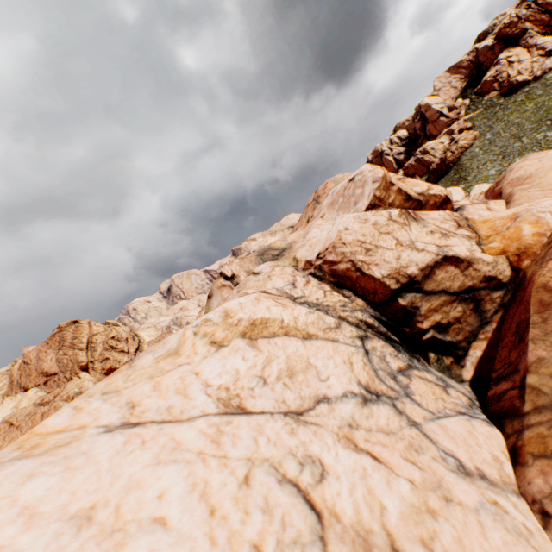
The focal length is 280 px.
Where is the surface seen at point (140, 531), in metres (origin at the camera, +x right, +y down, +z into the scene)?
(-1.89, 3.55, 3.83)

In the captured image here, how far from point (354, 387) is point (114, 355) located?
62430 millimetres

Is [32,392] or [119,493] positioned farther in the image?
[32,392]

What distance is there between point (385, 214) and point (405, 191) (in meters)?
4.26

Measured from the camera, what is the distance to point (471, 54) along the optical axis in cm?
6600

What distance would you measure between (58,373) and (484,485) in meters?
68.1

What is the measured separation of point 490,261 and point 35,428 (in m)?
15.9

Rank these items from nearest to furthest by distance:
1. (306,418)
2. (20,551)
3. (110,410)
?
1. (20,551)
2. (110,410)
3. (306,418)

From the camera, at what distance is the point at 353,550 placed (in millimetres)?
4418

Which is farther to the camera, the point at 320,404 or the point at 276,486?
the point at 320,404

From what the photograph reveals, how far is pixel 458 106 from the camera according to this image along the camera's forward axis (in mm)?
65688

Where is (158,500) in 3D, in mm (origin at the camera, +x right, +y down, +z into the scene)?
(-1830, 3492, 4289)

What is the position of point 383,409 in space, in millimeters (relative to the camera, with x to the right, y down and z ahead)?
(3286, 4078, 8445)

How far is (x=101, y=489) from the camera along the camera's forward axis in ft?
14.4

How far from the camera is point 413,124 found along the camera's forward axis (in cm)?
7775

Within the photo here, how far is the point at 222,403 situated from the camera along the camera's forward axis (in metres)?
6.98

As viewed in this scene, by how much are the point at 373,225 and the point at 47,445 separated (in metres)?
13.8

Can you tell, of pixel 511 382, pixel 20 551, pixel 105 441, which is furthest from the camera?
pixel 511 382

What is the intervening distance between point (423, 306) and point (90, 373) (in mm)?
64223

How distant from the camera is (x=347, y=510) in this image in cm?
507

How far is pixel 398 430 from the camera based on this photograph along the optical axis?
773cm

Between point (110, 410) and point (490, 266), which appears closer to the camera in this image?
point (110, 410)

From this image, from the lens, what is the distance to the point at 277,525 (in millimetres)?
4449
